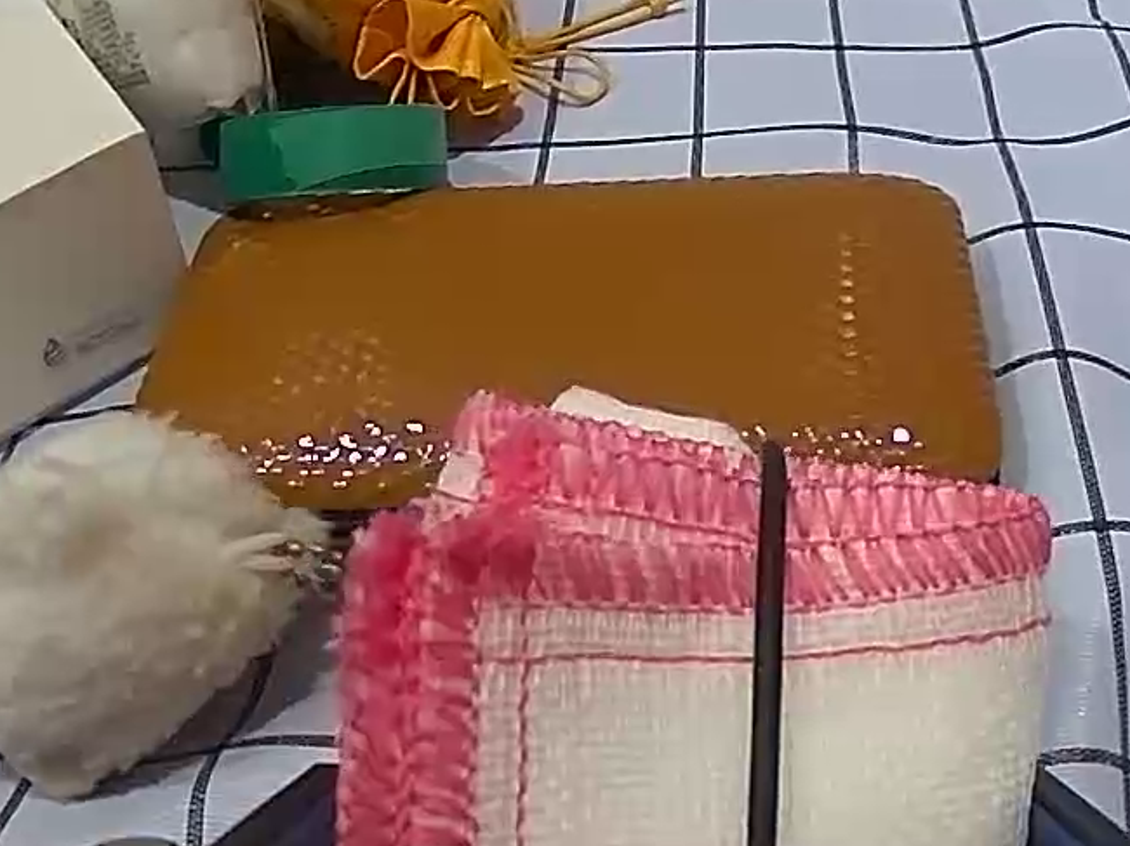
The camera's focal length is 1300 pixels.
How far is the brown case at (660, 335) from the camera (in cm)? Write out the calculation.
True size ≈ 15.3 cm
Edges: (151, 363), (979, 318)
Apparent size = √((979 - 151)² + (363 - 318)²) = 829 px
Depth = focal length · true size / apparent size = 1300 · 15.3 / 829 = 24.0 cm
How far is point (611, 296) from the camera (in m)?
0.23
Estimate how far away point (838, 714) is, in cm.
12.0
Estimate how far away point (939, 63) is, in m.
0.31
